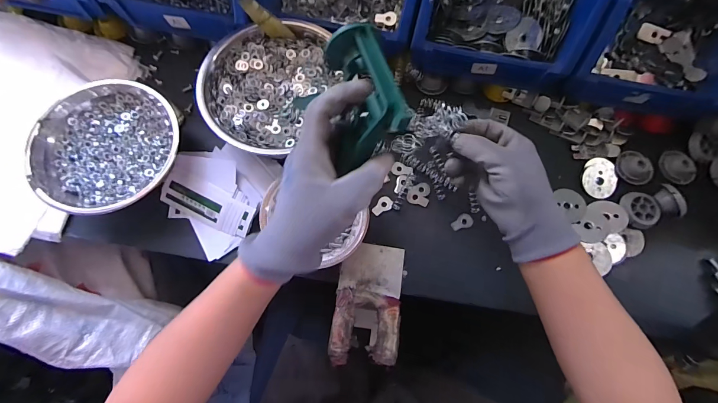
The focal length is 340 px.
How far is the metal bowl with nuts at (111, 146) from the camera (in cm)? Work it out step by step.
Endpoints: (25, 149), (178, 148)
Actual span ≈ 18.6 cm
Apparent span = √((178 - 25)² + (149 - 148)²) = 153 px
Distance from the camera = focal length × actual span / apparent span = 340 × 18.6 / 153 = 41.3 cm
